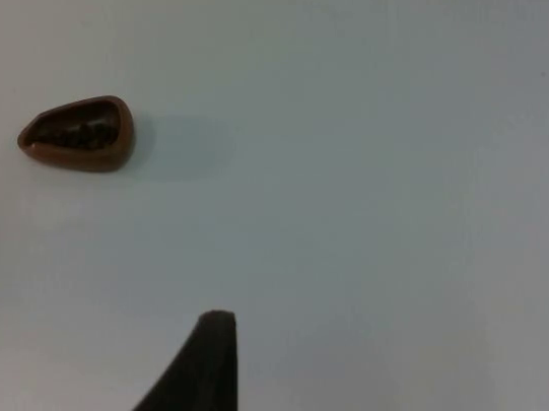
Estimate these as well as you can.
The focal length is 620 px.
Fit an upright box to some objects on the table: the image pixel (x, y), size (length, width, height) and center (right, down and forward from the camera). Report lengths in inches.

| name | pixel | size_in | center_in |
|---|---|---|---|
| brown wooden bowl | [94, 134] | [3.5, 2.3, 1.3] | [-6.3, -2.2, 20.2] |

